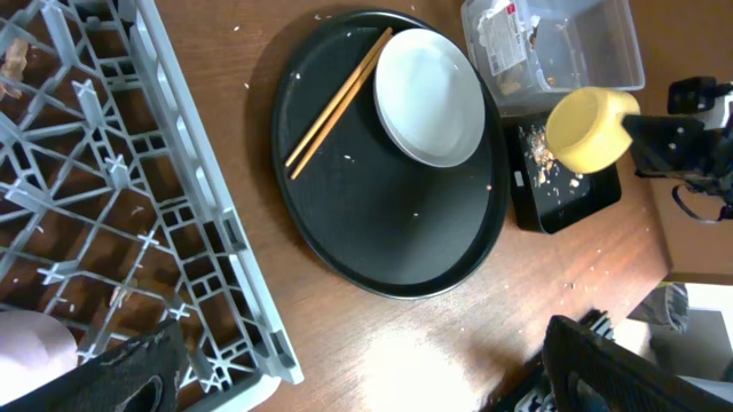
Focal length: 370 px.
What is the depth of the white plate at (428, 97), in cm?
50.0
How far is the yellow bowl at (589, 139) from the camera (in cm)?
47.3
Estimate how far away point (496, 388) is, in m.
0.522
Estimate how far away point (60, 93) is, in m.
0.296
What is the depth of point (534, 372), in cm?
56.0
